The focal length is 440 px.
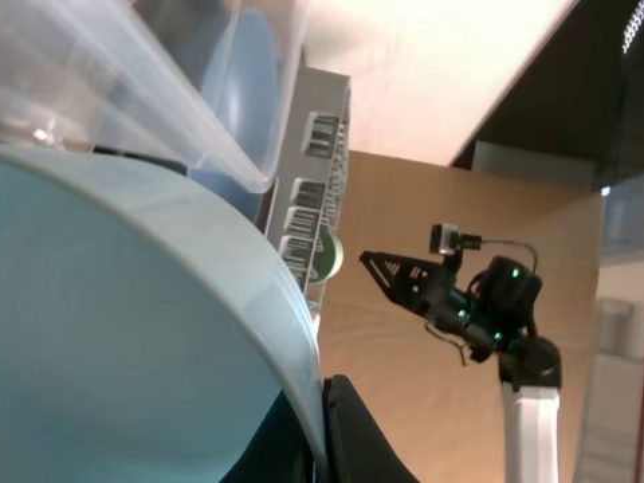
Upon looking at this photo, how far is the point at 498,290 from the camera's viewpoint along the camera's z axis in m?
0.574

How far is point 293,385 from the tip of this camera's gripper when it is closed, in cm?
3.0

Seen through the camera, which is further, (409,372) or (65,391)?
(409,372)

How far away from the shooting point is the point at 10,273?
113mm

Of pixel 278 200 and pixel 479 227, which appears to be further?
pixel 479 227

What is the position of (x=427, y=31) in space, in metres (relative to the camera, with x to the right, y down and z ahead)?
(0.159, -0.319, 0.661)

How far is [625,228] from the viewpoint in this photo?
232.9cm

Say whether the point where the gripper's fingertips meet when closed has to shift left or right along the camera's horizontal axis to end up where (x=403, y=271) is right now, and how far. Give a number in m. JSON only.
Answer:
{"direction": "right", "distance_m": 0.108}

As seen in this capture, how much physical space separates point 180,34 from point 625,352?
3226 mm

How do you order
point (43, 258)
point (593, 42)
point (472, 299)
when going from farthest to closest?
point (593, 42) → point (472, 299) → point (43, 258)

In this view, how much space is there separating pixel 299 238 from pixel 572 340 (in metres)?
0.868

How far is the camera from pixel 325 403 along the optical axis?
0.080 m

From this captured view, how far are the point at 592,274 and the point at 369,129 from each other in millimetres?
673

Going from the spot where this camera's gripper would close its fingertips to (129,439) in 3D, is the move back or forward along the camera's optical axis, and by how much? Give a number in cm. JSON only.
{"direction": "forward", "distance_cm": 4.1}

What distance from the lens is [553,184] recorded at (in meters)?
1.148

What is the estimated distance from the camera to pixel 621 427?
267.0cm

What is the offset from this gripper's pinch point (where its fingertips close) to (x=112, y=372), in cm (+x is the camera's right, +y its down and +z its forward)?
(-6.1, 0.6, 3.5)

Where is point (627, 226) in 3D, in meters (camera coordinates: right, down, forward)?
(1.617, -0.082, 2.321)

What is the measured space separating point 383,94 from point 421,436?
812 mm

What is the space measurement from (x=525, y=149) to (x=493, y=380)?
38.40 inches

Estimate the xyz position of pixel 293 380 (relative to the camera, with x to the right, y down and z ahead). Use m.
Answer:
(-0.005, 0.022, 0.069)

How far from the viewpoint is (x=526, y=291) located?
57.4 cm

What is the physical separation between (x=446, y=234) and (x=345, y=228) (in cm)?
57.9

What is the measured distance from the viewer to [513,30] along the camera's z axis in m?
0.634

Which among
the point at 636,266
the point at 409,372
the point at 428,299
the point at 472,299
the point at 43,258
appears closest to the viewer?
the point at 43,258

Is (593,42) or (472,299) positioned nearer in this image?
(472,299)

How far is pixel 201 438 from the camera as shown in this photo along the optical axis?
0.450 ft
